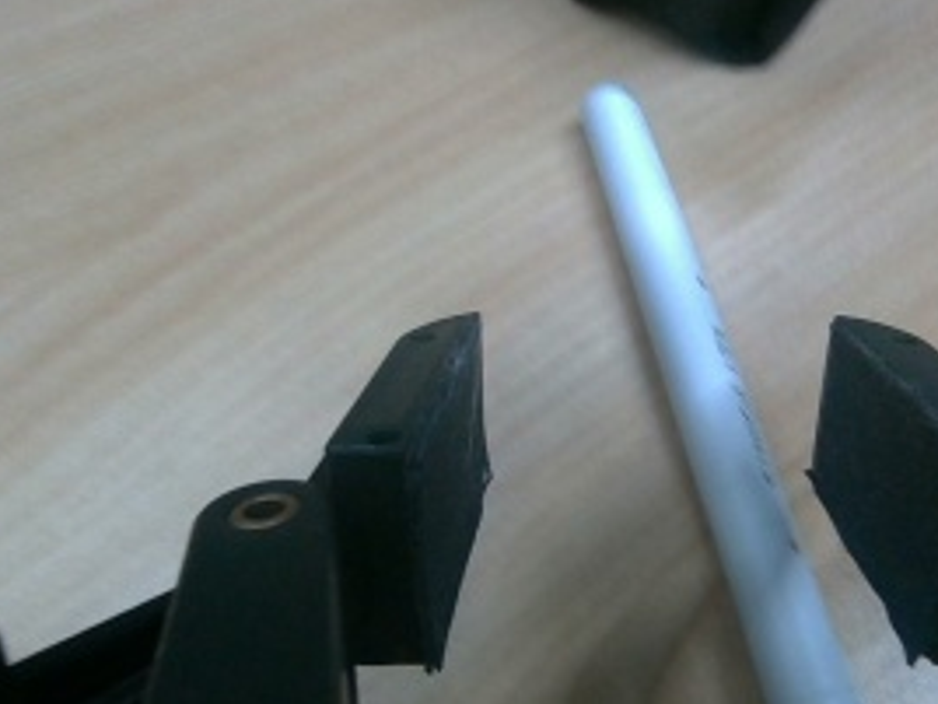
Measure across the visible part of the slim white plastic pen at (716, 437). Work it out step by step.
Real span ≈ 1.2 cm
Endpoints: (685, 448), (755, 424)
Apparent span = √((755 - 685)² + (448 - 424)²) = 74 px
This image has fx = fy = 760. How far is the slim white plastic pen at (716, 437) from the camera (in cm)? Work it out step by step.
Distance from the camera = focal length · real span / apparent span = 760 · 1.2 / 74 = 12.3 cm
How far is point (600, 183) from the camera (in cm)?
15.8
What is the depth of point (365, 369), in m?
0.138
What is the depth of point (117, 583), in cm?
12.1
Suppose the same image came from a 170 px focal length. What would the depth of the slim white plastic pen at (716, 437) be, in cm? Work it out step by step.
Distance from the camera = focal length · real span / apparent span = 170 · 1.2 / 74 = 2.8 cm
